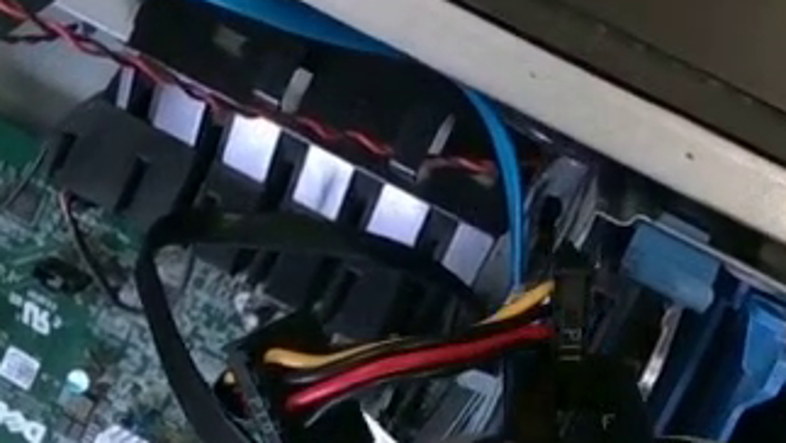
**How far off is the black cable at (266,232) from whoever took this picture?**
around 240 millimetres

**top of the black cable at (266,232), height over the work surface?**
around 107 millimetres

